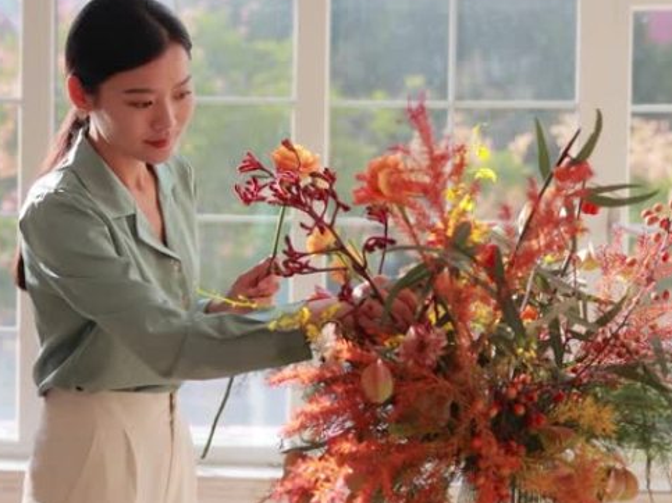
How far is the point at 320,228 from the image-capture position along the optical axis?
157 cm

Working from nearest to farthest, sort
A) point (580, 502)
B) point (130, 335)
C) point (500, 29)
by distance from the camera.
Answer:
1. point (580, 502)
2. point (130, 335)
3. point (500, 29)

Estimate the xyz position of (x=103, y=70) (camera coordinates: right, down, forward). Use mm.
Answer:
(-322, -252, 2221)

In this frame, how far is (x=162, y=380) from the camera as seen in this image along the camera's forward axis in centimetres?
232

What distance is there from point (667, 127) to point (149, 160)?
1.96 m

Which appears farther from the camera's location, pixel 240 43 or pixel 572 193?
pixel 240 43

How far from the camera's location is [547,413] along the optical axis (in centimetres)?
153

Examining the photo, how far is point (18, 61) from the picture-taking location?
13.3ft

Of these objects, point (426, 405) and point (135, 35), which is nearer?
point (426, 405)

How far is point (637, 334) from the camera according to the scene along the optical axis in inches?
61.6

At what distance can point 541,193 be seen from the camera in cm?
149

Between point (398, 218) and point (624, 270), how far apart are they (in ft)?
0.87

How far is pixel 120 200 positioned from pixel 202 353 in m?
0.41

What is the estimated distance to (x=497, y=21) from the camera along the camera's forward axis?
3.90 metres

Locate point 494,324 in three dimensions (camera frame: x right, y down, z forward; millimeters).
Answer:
(148, 68, 1509)

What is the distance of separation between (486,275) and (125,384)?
0.90 meters

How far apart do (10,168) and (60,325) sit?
73.7 inches

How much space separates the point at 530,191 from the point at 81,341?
3.15ft

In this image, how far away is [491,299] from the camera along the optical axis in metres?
1.51

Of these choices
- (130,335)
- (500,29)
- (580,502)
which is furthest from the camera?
(500,29)

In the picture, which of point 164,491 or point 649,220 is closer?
point 649,220

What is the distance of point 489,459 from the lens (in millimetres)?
1467

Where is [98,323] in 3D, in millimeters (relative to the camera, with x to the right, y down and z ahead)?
(-320, 96, 2154)
